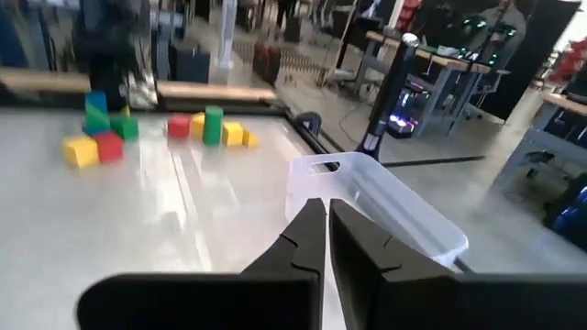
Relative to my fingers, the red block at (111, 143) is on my left.
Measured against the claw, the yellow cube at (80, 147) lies left.
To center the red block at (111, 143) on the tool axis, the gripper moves 11.0 in to the left and 2.7 in down.
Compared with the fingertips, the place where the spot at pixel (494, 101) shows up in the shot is higher.
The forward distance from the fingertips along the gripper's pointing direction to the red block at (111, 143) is 12.8 in.
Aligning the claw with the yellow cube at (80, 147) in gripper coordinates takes 12.0 in to the left and 2.5 in down.
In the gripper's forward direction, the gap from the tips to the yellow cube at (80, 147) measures 11.6 in.
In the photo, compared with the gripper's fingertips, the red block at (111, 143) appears higher.
